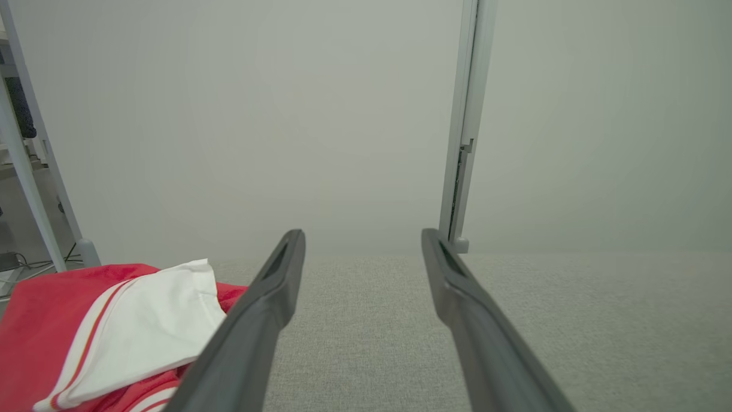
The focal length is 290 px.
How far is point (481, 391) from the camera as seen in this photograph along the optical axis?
2.32 inches

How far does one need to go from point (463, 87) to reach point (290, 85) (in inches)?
15.53

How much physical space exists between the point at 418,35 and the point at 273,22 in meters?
0.31

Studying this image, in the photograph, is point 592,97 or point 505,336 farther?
point 592,97

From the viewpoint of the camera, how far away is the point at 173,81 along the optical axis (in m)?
0.65

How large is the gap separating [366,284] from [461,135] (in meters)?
0.50

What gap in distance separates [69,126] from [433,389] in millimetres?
926

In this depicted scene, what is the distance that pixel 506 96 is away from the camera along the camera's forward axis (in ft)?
2.25

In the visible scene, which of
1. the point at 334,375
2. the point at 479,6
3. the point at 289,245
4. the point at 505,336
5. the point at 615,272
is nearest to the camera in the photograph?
the point at 505,336

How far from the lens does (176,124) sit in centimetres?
67.7

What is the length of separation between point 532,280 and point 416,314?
184 mm

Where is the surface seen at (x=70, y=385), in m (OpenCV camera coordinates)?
(-0.179, 0.109, 0.164)

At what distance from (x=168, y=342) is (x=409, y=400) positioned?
0.601ft

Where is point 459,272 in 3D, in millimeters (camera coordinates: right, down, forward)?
(27, 19, 84)

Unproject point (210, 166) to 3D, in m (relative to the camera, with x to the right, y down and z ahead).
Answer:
(-0.373, -0.096, 0.710)

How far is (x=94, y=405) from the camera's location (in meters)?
0.16

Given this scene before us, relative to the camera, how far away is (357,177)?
0.73 m

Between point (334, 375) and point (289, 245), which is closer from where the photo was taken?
point (289, 245)

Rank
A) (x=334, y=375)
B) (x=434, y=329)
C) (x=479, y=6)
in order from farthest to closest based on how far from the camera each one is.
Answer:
(x=479, y=6) → (x=434, y=329) → (x=334, y=375)

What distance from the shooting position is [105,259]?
2.514ft

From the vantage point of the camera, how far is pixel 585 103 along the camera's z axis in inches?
27.34

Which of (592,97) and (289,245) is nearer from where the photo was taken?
(289,245)

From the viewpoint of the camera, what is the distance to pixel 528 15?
637 mm
